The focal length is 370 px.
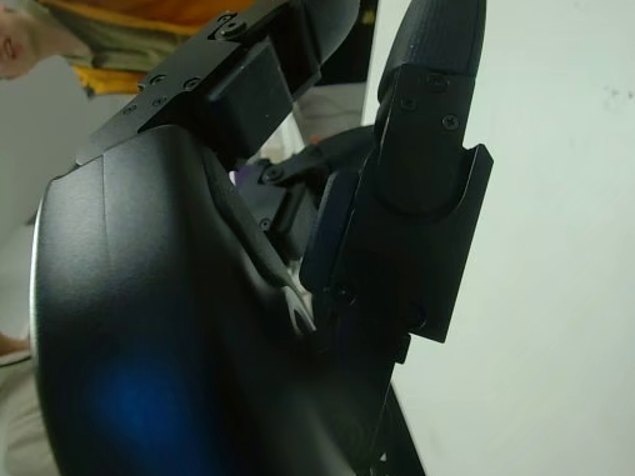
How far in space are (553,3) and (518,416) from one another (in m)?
0.343

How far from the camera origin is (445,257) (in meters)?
0.061

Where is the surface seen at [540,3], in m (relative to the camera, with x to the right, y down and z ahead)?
(0.169, -0.177, 0.272)

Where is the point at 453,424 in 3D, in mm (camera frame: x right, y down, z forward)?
(170, 233, 472)

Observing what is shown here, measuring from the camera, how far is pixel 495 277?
362 millimetres

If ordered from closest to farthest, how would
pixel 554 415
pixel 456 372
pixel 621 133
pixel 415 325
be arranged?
pixel 415 325 → pixel 621 133 → pixel 554 415 → pixel 456 372

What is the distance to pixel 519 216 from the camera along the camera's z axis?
0.320m

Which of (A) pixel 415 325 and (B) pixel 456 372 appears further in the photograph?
(B) pixel 456 372

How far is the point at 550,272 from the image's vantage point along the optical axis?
0.293 metres

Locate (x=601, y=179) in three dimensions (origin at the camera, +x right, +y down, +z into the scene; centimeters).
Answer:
(18.6, -3.9, 24.1)

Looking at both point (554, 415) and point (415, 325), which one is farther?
point (554, 415)

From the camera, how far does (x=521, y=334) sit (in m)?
0.331

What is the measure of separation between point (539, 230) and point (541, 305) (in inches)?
2.42

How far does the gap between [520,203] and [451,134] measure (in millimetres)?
295

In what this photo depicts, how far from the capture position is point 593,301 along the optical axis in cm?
25.7

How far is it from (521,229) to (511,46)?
155mm

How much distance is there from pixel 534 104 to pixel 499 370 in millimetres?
248

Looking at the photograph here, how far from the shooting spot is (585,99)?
24.6 cm

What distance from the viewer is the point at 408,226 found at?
0.204 ft

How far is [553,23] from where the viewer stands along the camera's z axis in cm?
26.4

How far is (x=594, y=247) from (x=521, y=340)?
11.5 cm

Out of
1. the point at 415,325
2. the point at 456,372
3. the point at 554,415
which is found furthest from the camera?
the point at 456,372

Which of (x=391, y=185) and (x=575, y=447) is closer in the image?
(x=391, y=185)
